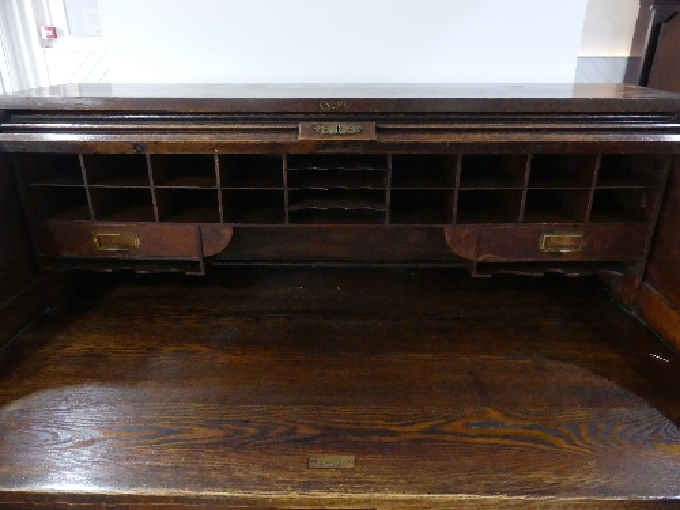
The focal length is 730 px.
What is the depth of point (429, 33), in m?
1.617
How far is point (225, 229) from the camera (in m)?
1.419
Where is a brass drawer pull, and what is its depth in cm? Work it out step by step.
Location: (117, 241)
Edge pixels: (94, 241), (140, 241)
Apparent span = 140 - 94 = 46 px
Actual span ~ 9.1 cm
Distance from the camera = focal length * actual span / apparent span = 730 * 9.1 / 46 = 144.4 cm
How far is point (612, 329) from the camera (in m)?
1.459
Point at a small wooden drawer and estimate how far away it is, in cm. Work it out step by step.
Location: (562, 244)
Edge pixels: (479, 245), (645, 241)
Apparent span = sqrt((645 - 479)**2 + (245 - 241)**2) = 166 px
Actual span ~ 32.3 cm
Distance from the camera = focal length * actual span / apparent span = 730 * 32.3 / 166 = 142.0 cm
